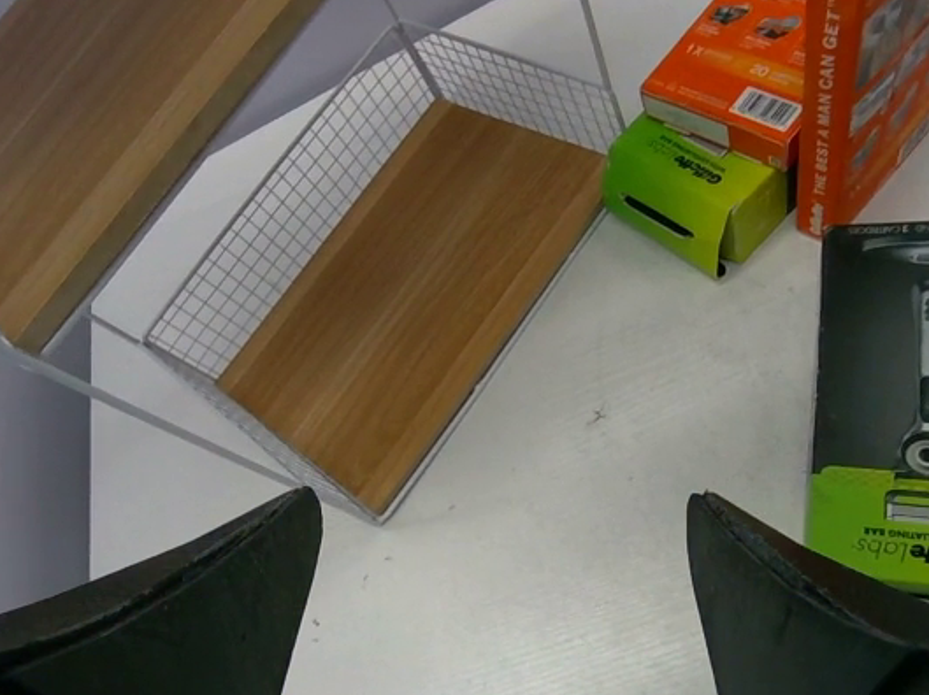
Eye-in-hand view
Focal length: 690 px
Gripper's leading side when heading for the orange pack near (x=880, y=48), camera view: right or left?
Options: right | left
right
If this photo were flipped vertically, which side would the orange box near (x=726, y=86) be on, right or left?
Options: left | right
right
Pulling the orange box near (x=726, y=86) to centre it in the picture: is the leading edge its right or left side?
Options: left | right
left
